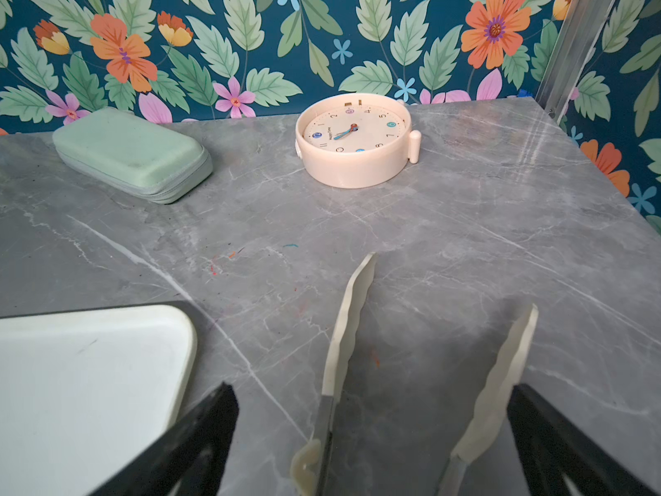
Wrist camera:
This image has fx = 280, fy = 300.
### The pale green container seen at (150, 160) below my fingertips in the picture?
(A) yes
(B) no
(B)

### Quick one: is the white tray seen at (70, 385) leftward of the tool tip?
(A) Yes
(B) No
(A)

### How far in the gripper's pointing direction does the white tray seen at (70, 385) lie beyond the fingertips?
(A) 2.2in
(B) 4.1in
(A)

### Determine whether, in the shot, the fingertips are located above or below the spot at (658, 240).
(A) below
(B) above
(A)

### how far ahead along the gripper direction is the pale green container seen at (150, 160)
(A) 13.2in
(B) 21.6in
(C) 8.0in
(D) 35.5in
(C)

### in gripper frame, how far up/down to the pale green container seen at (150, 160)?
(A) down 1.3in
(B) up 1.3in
(B)

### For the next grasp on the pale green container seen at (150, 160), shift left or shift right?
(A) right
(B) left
(B)

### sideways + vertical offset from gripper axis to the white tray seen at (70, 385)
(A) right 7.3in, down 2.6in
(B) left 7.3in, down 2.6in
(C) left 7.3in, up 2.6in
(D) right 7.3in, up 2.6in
(B)

